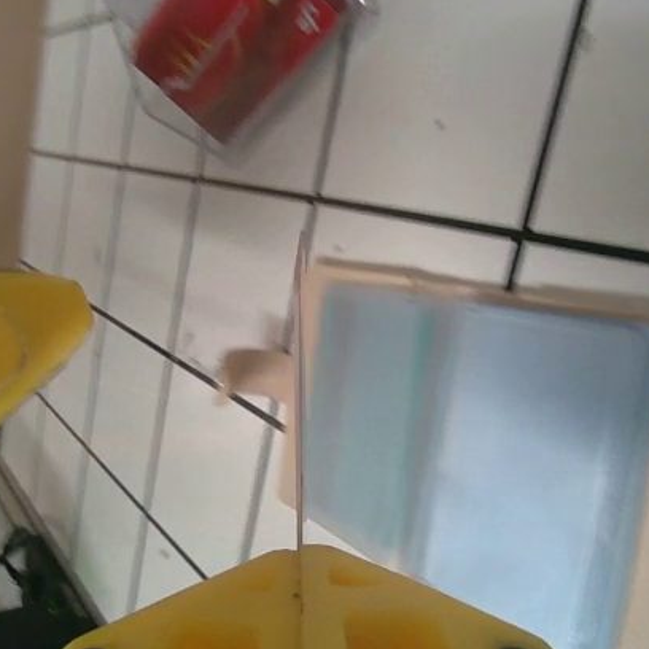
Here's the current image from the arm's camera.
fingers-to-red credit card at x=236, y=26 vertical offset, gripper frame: up: 3.0in
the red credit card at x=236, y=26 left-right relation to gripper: left
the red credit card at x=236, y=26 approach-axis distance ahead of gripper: 8.6in
